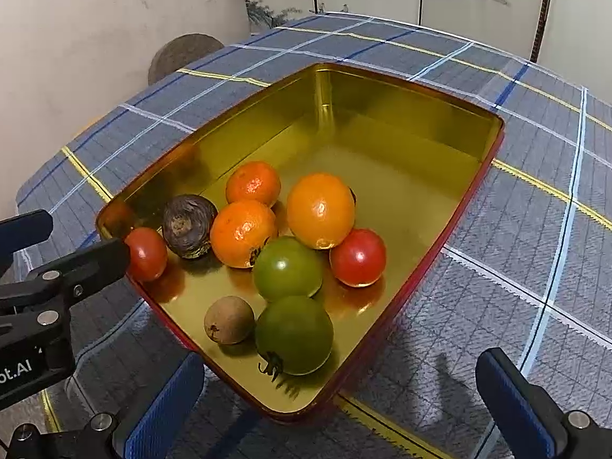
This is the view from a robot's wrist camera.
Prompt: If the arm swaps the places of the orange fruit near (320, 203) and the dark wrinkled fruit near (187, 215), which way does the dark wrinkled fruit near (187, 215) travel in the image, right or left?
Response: right

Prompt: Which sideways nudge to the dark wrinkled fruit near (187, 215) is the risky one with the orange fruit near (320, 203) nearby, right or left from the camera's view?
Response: right

